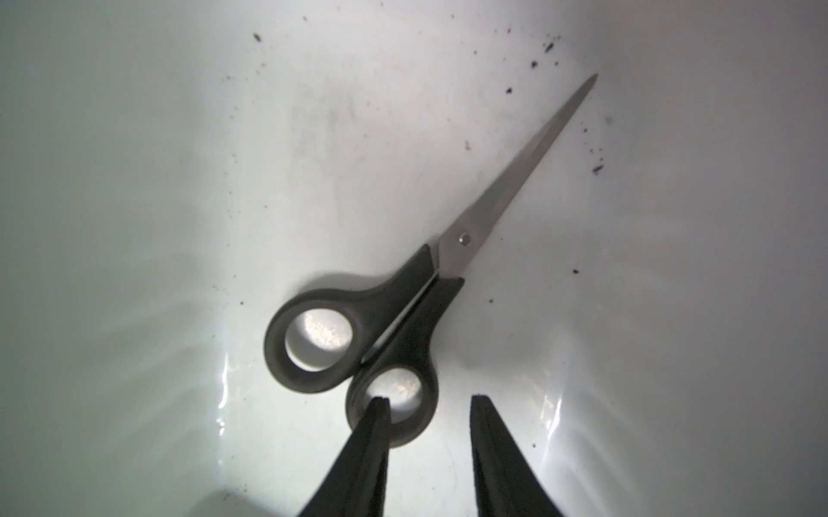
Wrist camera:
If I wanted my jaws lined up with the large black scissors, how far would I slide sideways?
3 millimetres to the right

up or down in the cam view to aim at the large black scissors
Up

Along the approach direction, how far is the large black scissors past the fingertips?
About 23 millimetres

